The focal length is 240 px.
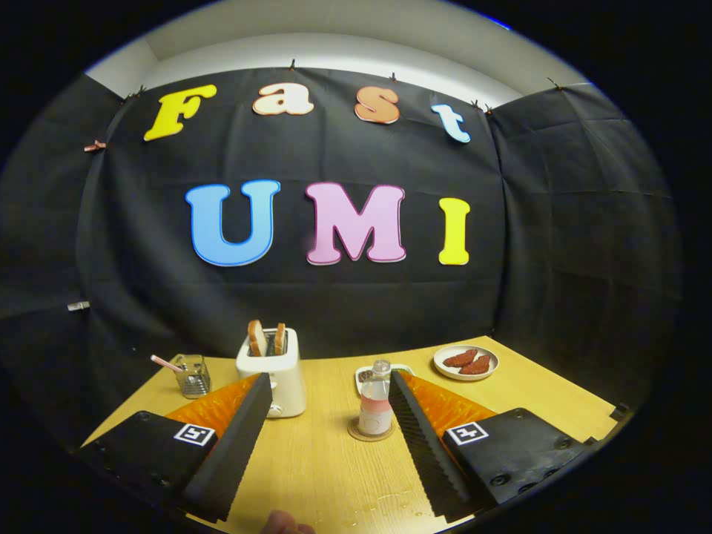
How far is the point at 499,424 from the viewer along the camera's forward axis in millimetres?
60

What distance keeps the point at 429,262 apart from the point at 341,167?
517mm

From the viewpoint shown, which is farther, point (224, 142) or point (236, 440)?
point (224, 142)

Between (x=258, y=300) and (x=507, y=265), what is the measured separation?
115.3 cm

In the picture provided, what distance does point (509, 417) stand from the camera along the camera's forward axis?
6.2cm

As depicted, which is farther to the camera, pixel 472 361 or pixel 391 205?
pixel 391 205

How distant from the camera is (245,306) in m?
0.691

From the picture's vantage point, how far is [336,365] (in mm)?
639

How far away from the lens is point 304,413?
0.412 metres

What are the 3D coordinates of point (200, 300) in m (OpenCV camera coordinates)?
(-0.480, 0.117, 0.637)

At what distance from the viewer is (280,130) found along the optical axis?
723 mm

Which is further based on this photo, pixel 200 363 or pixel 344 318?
pixel 344 318

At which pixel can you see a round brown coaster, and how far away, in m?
[360,436], 0.335 m

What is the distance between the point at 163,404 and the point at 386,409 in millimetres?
488

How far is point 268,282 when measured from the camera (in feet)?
2.341

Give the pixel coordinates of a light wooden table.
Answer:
(315, 460)

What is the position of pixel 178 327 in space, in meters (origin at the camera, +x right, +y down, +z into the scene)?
(-0.574, 0.221, 0.613)

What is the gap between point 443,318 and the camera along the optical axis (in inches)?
37.01

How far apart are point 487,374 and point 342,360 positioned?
0.425 m
